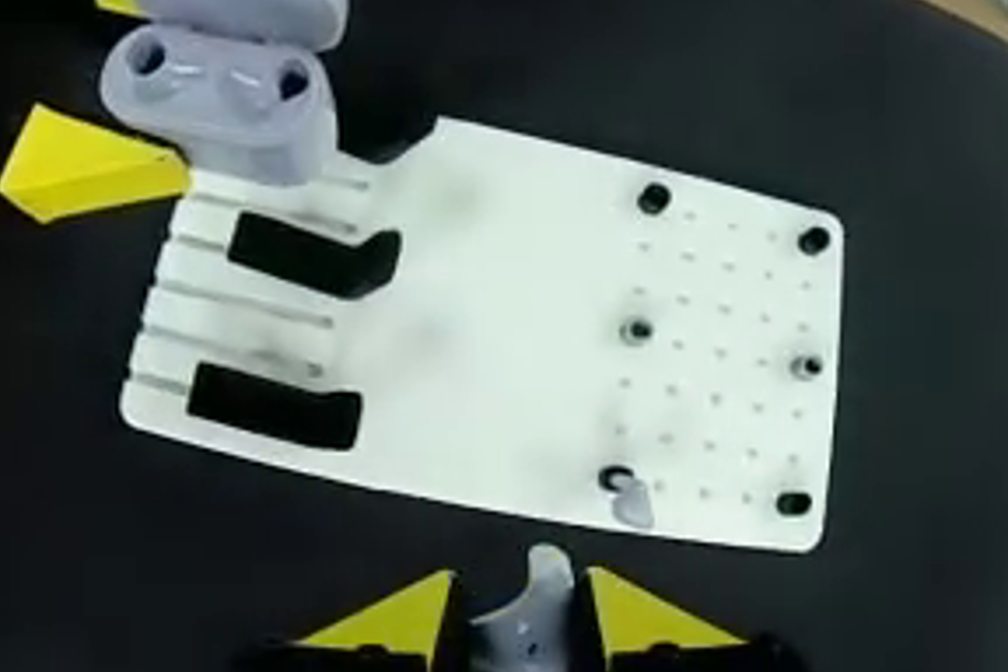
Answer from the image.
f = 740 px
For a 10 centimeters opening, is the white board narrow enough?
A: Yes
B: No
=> B: No
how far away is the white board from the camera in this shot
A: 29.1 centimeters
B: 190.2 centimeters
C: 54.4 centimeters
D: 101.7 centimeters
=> A: 29.1 centimeters
